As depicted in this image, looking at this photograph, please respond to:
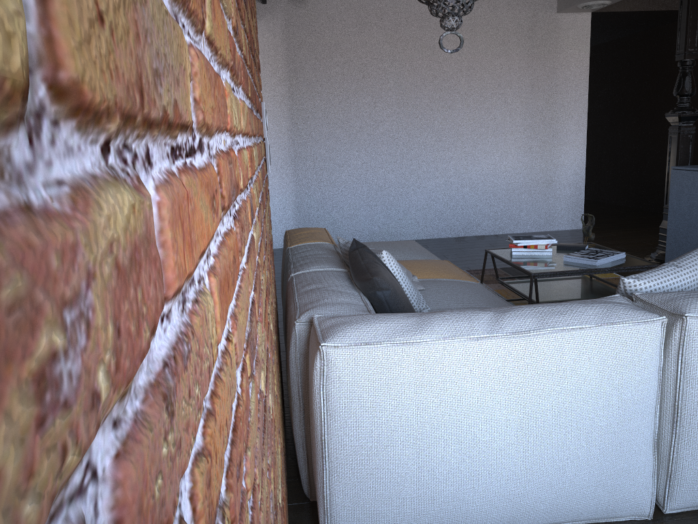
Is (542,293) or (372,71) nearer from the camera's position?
(542,293)

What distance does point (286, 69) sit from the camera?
6.42m

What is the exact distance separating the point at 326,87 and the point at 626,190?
196 inches

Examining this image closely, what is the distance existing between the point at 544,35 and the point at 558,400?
5.97 meters

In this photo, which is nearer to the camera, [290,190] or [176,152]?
[176,152]

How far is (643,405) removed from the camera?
177 centimetres

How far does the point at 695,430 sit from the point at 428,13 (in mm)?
5660

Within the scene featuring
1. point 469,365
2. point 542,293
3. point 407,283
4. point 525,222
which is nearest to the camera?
point 469,365

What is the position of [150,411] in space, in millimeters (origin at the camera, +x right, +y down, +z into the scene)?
(-61, 45, 187)

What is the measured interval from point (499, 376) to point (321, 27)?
18.1 ft

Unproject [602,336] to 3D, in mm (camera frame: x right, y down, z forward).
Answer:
(724, 200, 1728)

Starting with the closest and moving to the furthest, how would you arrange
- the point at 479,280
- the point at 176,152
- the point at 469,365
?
the point at 176,152 → the point at 469,365 → the point at 479,280

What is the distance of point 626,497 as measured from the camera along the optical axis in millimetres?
1820

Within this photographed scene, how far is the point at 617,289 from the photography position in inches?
82.1

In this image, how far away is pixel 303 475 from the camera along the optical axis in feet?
6.68

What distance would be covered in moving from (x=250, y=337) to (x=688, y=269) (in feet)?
6.31

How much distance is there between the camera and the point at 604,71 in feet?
30.4

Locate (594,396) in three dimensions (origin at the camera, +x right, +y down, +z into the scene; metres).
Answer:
(0.70, 0.37, 1.72)

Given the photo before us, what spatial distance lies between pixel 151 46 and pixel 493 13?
278 inches

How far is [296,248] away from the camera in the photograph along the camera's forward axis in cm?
316

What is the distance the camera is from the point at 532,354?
1.70 m

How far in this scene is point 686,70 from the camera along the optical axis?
4.97 m

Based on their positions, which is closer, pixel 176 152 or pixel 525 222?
pixel 176 152
